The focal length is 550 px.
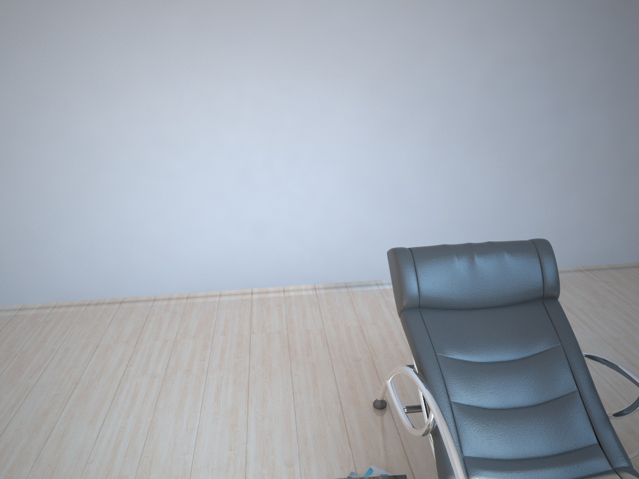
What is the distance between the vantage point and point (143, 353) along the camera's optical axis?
353cm

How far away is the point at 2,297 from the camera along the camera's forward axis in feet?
13.6

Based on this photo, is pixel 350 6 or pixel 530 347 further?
pixel 350 6

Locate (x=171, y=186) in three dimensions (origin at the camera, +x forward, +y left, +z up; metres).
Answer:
(4.00, 1.07, 0.38)

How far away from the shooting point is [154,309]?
4.13 meters

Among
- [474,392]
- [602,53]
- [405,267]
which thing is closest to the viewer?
[474,392]

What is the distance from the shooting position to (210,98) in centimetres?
383

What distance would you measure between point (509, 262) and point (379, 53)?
2.00m

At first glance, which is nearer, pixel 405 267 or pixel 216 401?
pixel 405 267

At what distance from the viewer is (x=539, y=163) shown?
4220mm

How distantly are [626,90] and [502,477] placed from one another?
331 cm

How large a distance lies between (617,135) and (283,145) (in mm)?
2536

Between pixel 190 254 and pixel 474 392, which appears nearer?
pixel 474 392

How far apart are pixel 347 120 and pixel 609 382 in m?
2.35

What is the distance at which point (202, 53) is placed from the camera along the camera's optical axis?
372cm

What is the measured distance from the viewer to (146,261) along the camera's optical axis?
4.17m

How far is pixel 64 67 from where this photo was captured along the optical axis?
3666 millimetres

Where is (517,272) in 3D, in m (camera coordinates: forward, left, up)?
(2.46, -0.88, -0.15)

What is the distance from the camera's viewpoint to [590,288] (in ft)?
13.9

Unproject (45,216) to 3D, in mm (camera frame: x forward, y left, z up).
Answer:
(3980, 1972, 168)

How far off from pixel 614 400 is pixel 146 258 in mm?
3201

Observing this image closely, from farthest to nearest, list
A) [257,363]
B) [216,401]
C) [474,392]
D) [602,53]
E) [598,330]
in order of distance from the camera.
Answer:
[602,53], [598,330], [257,363], [216,401], [474,392]

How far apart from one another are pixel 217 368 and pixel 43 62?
2.31 m
